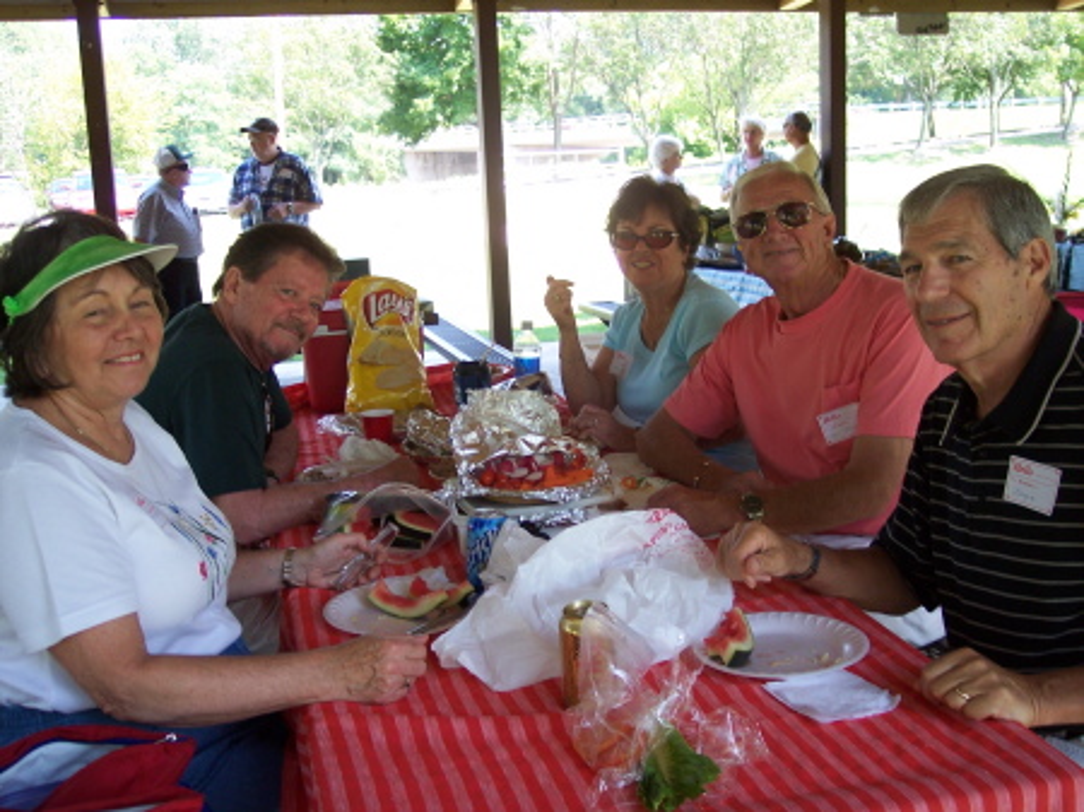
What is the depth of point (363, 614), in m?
1.74
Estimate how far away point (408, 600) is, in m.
1.74
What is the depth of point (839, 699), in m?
1.37
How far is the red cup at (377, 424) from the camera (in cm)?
297.9
